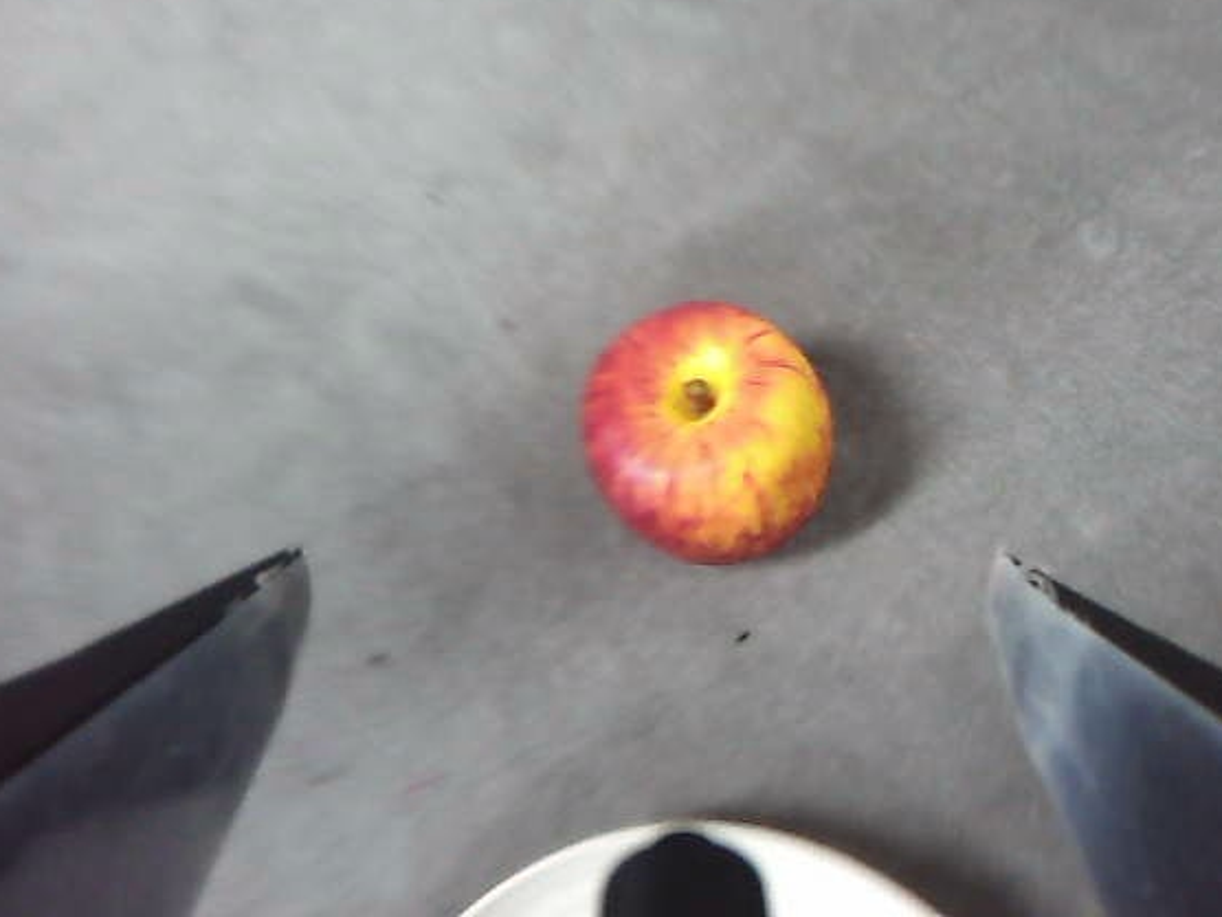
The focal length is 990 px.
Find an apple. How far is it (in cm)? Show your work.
Location: (711, 429)
Edges: (625, 330), (794, 533)
Size in pixels = √((794 − 625)² + (533 − 330)²) = 264 px
Actual size ≈ 7.3 cm
Depth = focal length × actual size / size in pixels = 990 × 7.3 / 264 = 27.4 cm
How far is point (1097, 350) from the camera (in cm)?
30.0
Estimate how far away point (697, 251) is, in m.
0.352
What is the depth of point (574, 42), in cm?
40.6
